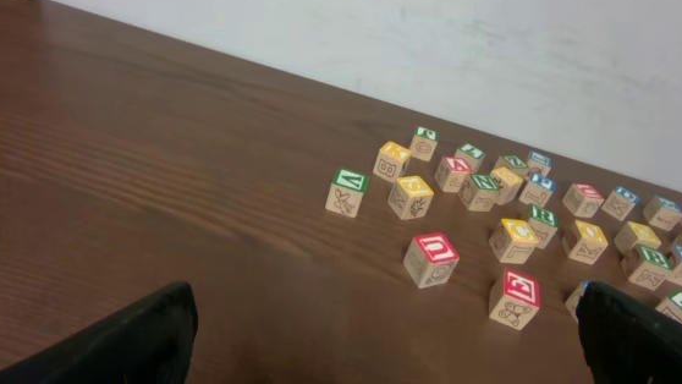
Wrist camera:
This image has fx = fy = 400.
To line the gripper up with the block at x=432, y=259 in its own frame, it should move 3.8 cm right and 13.3 cm down.
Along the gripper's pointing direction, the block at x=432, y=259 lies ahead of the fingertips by 17.8 cm.
